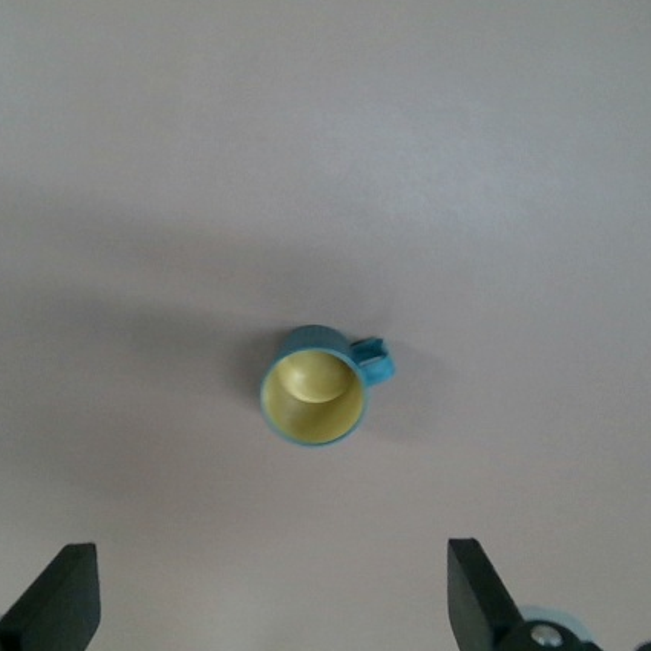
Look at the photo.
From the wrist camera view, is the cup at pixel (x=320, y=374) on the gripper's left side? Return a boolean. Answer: False
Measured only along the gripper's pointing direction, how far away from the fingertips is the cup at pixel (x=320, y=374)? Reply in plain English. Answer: Only counting the approach direction, the cup at pixel (x=320, y=374) is forward of the fingertip plane by 37.8 centimetres.
